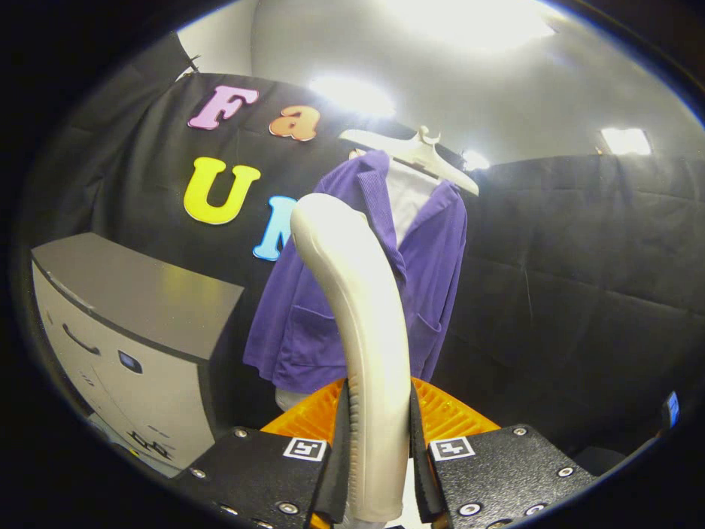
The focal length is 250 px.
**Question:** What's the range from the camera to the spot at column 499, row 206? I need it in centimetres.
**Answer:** Around 83.4 cm

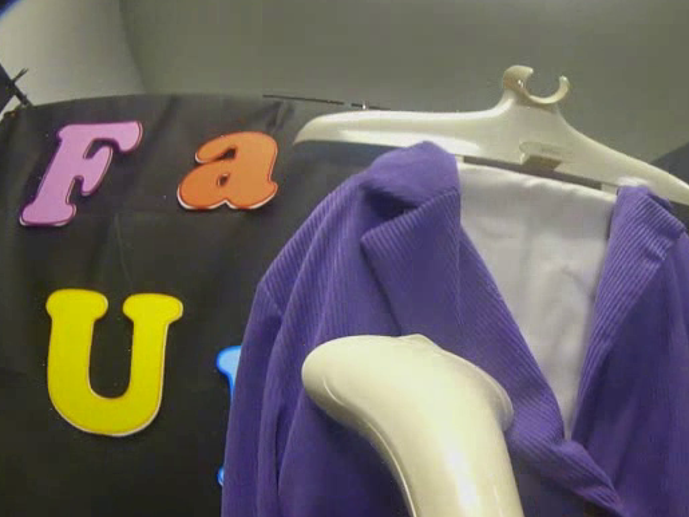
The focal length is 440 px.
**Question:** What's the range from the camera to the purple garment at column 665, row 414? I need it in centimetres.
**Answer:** Around 19.8 cm

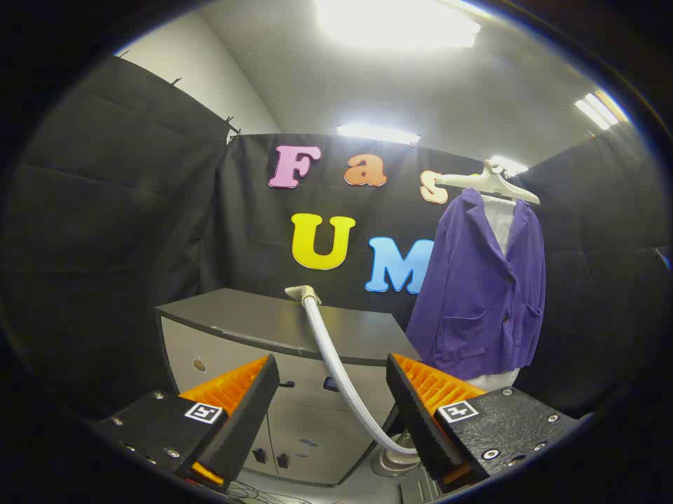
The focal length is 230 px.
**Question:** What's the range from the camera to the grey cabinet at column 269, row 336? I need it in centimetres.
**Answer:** Around 37.6 cm

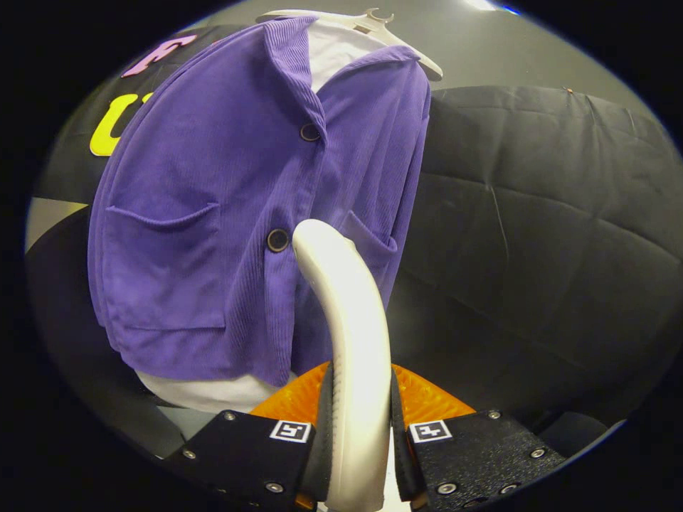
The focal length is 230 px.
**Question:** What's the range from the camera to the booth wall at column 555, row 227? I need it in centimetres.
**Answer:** Around 35.5 cm

